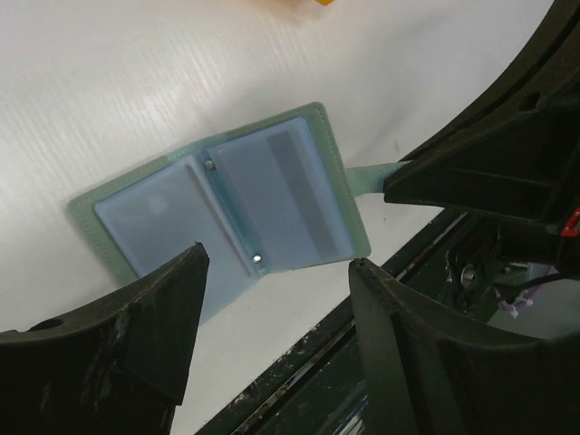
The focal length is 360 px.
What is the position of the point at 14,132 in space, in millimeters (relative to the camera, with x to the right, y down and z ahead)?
(-138, -44, 174)

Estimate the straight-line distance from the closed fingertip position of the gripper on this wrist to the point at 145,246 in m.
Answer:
0.10

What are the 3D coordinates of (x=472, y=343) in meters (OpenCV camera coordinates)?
(0.031, 0.021, 0.060)

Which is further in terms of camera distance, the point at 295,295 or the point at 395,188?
the point at 295,295

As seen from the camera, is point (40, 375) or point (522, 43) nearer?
point (40, 375)

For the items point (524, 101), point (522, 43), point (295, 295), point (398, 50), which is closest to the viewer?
point (524, 101)

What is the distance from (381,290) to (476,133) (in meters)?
0.11

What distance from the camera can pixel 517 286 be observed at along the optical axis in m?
0.42

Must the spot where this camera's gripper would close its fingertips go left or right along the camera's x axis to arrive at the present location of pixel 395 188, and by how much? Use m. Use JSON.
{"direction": "right", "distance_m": 0.063}

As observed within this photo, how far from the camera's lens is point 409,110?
33.0cm

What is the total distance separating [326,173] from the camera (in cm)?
19.2

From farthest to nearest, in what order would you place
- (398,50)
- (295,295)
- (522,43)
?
(522,43) > (398,50) > (295,295)

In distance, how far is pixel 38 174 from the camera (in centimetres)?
18.0

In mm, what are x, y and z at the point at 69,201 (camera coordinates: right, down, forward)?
(-119, -11, 188)

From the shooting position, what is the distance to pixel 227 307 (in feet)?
0.79

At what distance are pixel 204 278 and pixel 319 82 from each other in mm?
184

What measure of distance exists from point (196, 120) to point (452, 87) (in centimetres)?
27.8

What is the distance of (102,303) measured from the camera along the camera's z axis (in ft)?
0.31

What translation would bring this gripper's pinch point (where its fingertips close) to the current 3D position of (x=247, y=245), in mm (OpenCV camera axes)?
(-23, -3, 88)

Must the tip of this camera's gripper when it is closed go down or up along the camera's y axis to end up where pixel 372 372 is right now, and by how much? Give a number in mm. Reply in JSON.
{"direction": "down", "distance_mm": 30}

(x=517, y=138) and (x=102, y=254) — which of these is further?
(x=102, y=254)

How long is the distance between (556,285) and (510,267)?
16.6 centimetres

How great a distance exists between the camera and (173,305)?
4.44 inches

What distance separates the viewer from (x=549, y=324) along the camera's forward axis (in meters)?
0.52

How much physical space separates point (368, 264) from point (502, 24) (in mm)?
434

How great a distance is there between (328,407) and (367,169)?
207mm

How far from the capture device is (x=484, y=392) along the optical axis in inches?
2.09
